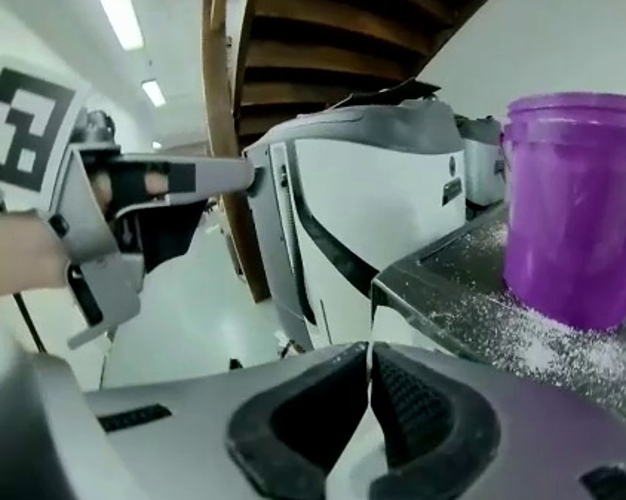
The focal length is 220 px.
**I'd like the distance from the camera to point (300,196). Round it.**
The camera is 21 inches from point (300,196).

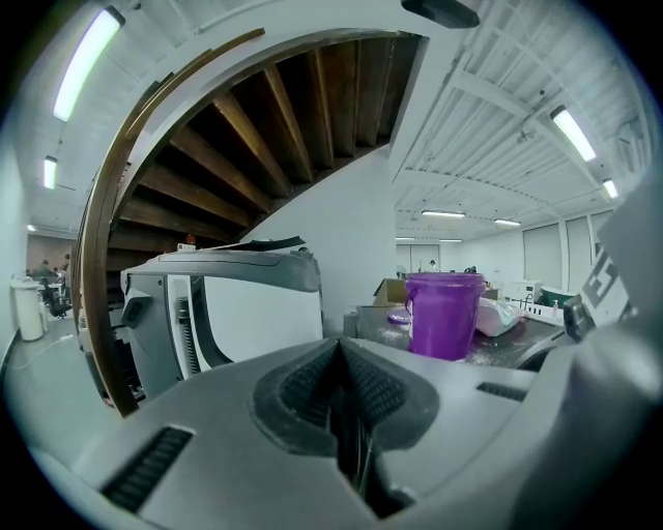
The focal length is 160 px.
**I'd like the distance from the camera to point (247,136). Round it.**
The camera is 28 inches from point (247,136).

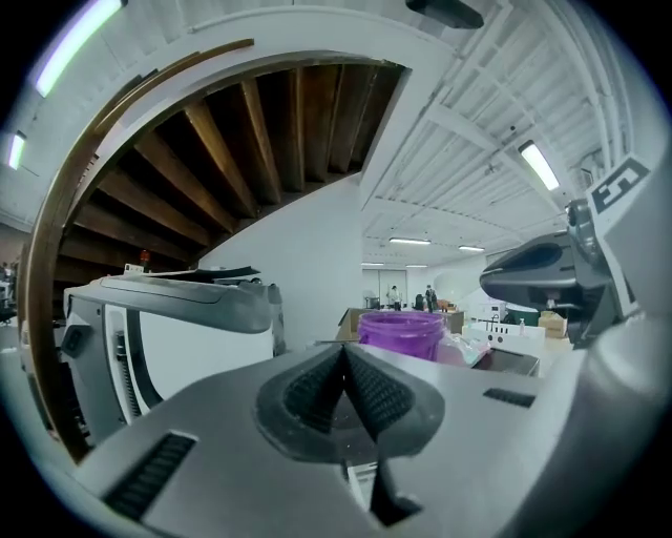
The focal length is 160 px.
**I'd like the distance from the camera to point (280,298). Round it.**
The camera is 47 inches from point (280,298).

